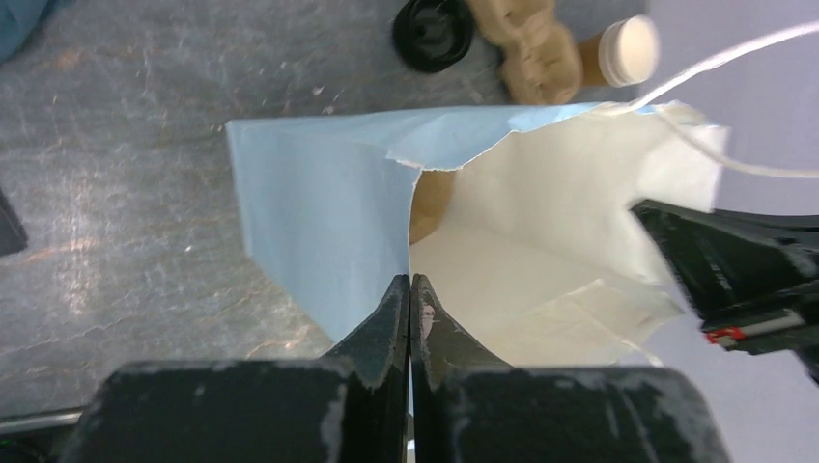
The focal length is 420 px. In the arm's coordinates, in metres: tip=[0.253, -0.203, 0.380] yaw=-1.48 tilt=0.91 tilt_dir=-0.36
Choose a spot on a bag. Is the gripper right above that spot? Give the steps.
Bag: at (538, 259)
Where the gripper would land: (373, 271)
Offset right in the picture ≈ 0.178 m
Offset up in the picture ≈ -0.020 m, after correcting for the viewing angle (in raw pixels, the point is above the landing spot)
Picture right, in the arm's axes = (cos(yaw), sin(yaw)) = (cos(-1.48), sin(-1.48)) = (0.091, -0.996)
Picture up, in the arm's axes = (-sin(yaw), cos(yaw)) = (0.996, 0.091)
Move = offset right · picture right + offset up · picture up = 0.178 · (0.091, -0.996) + (-0.020) · (0.996, 0.091) = (-0.004, -0.179) m
Goal = tip + move = (0.253, -0.203) + (-0.004, -0.179) = (0.249, -0.382) m
Distance to move = √((-0.004)² + (-0.179)²) = 0.179 m
Lined up (within 0.02 m)? 0.179 ≥ 0.02, so no
